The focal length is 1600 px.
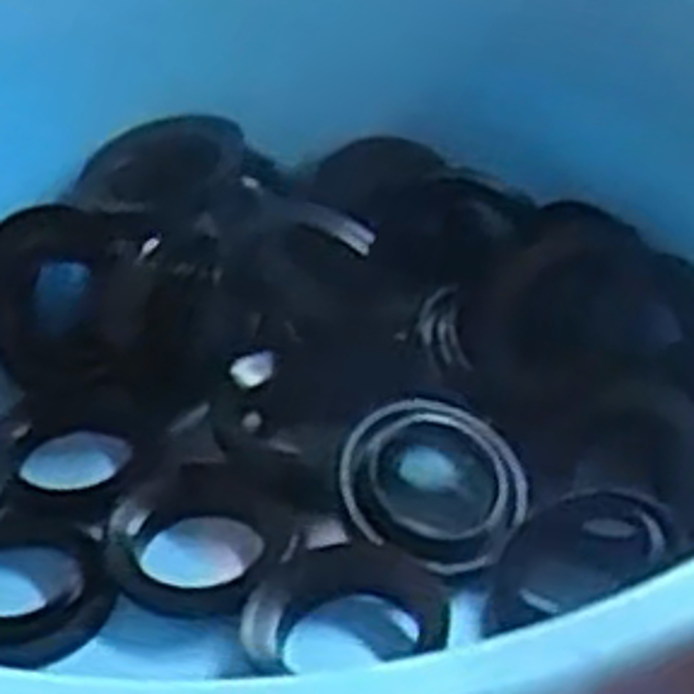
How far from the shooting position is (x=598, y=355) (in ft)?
1.69

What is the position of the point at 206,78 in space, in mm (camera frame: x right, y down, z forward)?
(-51, -96, 577)

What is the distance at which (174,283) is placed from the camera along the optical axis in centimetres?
55.0

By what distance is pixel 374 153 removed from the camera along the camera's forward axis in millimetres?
579

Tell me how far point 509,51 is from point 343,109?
0.205 feet

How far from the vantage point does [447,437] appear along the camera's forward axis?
0.52 meters

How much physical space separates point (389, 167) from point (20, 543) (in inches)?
7.32

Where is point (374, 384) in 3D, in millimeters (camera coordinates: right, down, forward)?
(9, 13, 535)

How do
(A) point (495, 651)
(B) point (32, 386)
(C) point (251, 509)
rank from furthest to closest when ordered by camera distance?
(B) point (32, 386) > (C) point (251, 509) > (A) point (495, 651)

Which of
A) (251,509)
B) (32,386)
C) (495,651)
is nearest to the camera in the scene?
(495,651)

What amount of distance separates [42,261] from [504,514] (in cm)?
18.4

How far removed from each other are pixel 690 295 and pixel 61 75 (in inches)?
9.04

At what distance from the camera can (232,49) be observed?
57.4 cm

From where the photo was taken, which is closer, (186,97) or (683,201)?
(683,201)

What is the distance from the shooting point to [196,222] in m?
0.56

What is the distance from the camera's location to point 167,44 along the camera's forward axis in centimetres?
57.1

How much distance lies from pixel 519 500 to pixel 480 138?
5.22 inches

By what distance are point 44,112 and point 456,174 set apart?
14.7 centimetres

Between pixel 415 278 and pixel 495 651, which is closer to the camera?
pixel 495 651

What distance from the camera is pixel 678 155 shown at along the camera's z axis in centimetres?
52.3

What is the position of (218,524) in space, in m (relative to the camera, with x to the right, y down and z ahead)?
(-0.042, 0.057, 0.515)

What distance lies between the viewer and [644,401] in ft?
1.65
